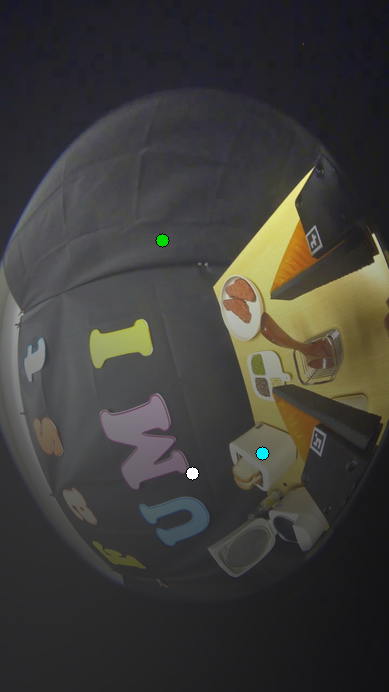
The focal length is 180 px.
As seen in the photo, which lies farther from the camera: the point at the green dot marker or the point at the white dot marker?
point at the green dot marker
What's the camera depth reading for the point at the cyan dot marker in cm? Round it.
39
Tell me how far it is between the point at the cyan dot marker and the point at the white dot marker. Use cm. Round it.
37
